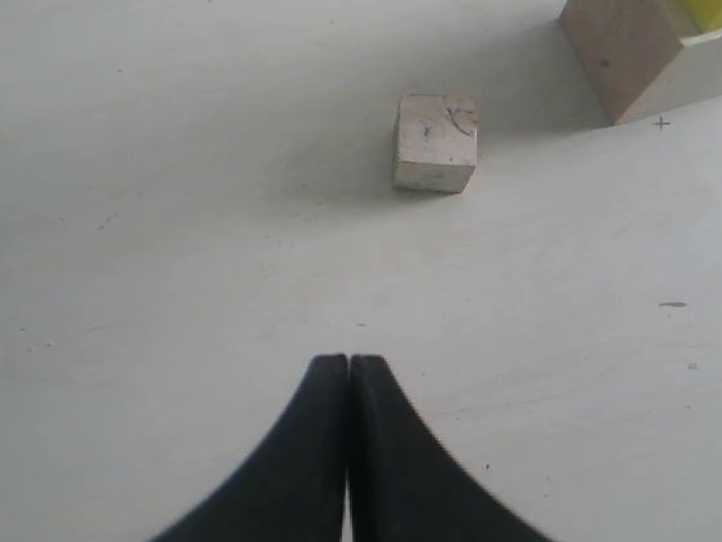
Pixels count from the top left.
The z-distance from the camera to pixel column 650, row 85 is 32.1cm.
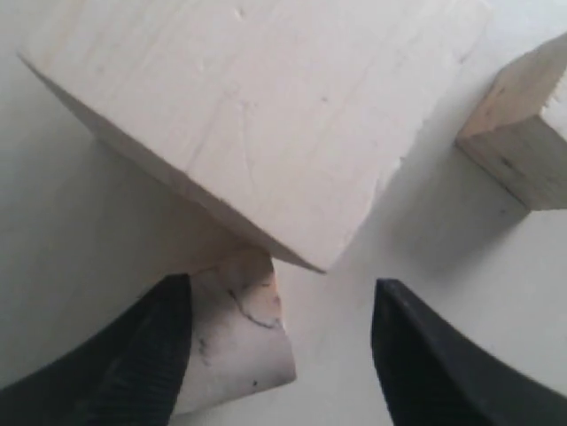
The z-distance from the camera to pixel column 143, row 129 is 8.6cm.
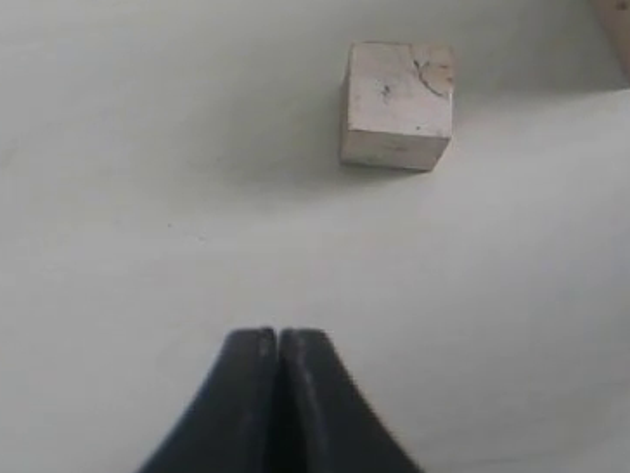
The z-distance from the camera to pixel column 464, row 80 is 37.2cm.
